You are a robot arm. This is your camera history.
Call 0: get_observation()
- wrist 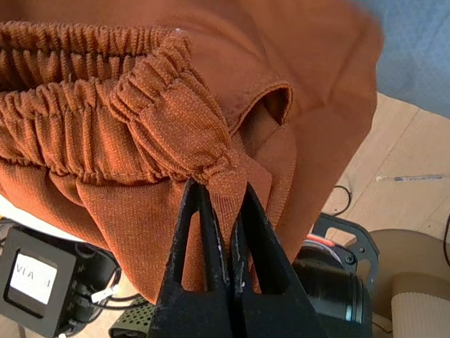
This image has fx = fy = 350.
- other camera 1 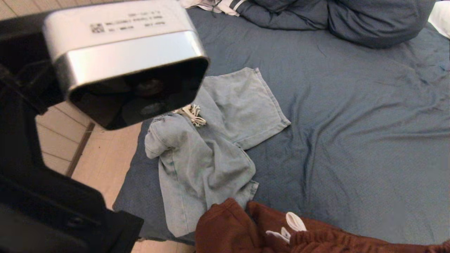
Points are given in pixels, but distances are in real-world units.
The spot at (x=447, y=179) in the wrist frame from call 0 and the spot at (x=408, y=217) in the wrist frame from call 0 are 0.150 m apart.
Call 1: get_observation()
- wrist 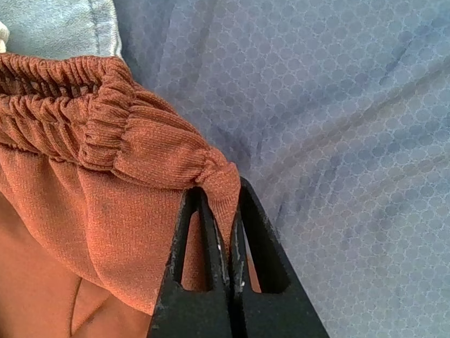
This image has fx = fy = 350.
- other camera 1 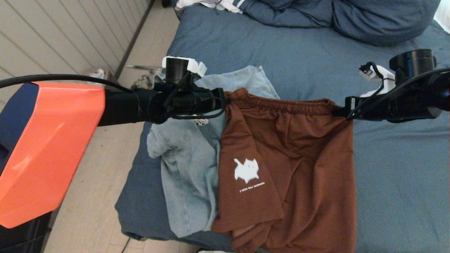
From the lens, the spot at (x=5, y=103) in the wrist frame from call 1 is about 0.173 m away.
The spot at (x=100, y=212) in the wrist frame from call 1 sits 0.170 m from the camera.
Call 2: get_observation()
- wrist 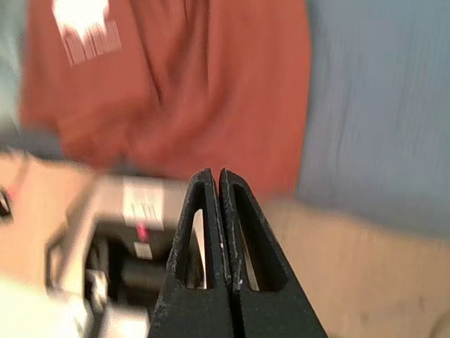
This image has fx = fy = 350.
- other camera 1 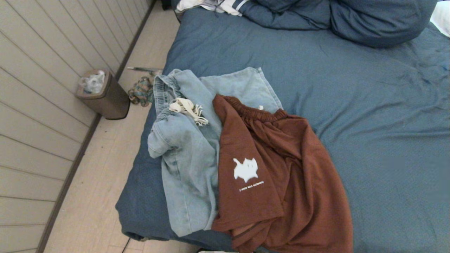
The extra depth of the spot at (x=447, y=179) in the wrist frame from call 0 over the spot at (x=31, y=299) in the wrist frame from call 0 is 0.544 m.
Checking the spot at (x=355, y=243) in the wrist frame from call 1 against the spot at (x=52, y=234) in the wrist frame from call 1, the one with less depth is the spot at (x=52, y=234) in the wrist frame from call 1.
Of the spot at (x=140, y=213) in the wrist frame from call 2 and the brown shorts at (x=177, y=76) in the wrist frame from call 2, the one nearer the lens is the brown shorts at (x=177, y=76) in the wrist frame from call 2.
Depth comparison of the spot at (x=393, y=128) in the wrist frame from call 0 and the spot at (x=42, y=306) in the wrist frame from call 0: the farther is the spot at (x=393, y=128) in the wrist frame from call 0.
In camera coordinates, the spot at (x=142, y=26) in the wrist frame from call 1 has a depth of 0.233 m.
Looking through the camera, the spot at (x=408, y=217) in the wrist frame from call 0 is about 1.077 m away.
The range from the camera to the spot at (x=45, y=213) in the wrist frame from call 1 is 0.191 m.
